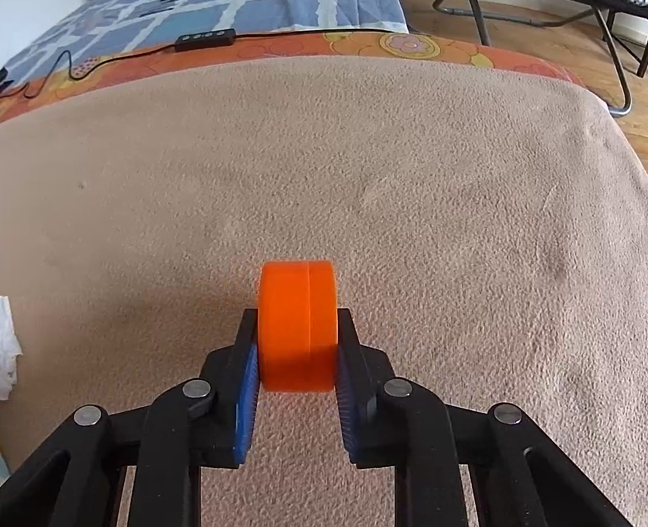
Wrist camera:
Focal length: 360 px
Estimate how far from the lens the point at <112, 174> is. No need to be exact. Roughly 0.20 meters.
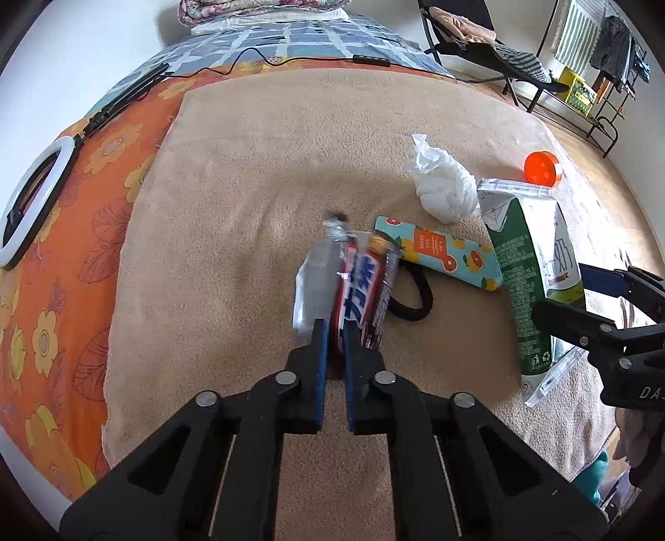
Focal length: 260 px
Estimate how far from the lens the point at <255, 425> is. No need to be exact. Roughly 0.05 meters.
